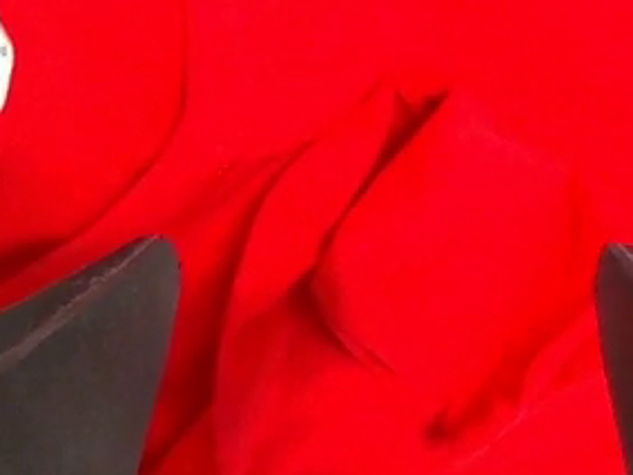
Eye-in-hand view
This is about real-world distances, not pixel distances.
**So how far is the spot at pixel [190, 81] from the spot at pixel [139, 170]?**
1.0in

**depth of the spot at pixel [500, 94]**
9.5in

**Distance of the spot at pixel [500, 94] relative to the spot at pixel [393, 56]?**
1.4in

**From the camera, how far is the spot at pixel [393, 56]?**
9.0in

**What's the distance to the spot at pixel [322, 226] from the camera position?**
9.3in

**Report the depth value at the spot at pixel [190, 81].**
8.3in

